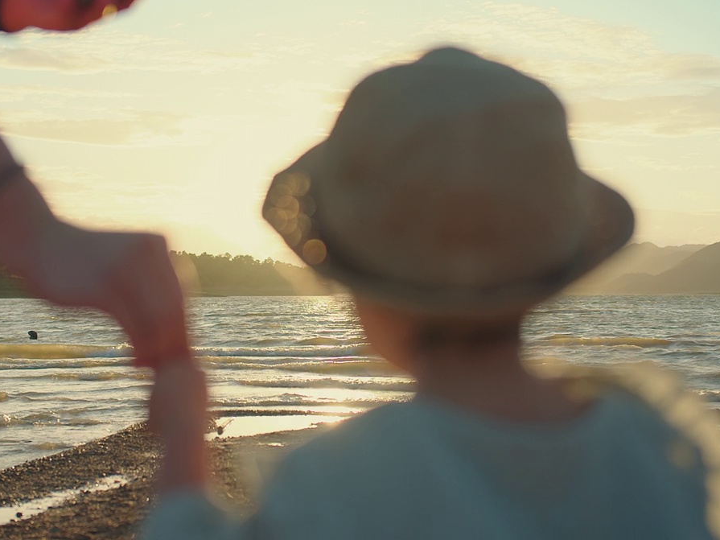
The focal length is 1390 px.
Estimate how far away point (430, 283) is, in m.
1.100
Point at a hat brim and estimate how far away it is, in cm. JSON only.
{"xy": [439, 300], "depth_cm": 109.8}
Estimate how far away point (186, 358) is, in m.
0.844
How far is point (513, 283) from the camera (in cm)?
111.6
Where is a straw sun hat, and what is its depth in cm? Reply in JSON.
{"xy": [449, 192], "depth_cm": 110.0}
